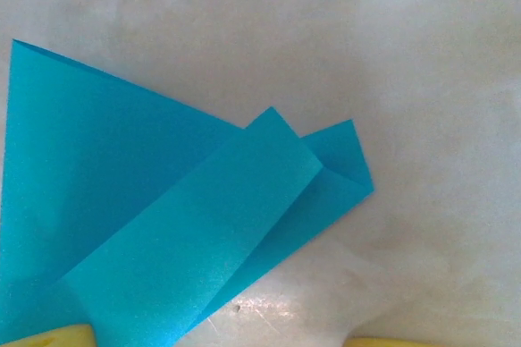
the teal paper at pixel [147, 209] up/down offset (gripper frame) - up by 38 millimeters
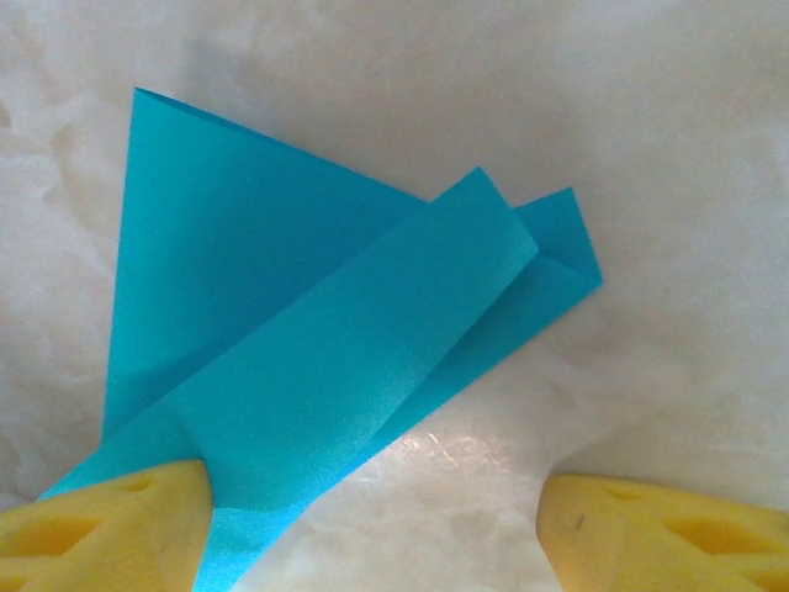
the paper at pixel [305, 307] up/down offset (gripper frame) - up by 37 millimeters
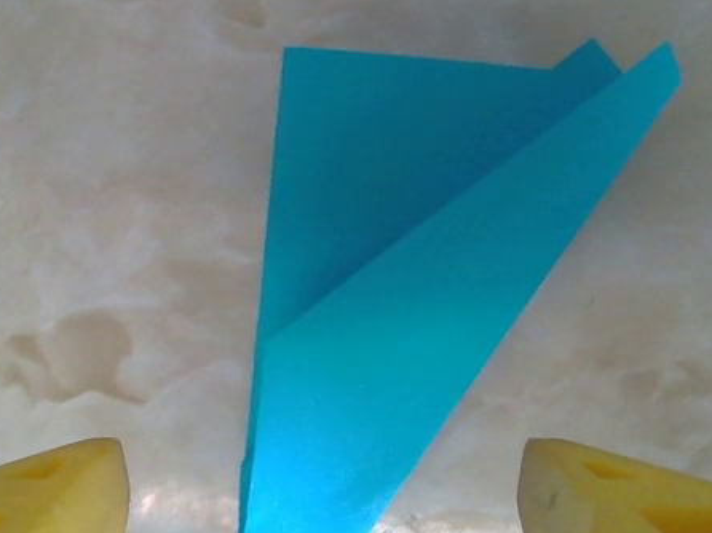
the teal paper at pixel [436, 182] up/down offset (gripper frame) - up by 21 millimeters
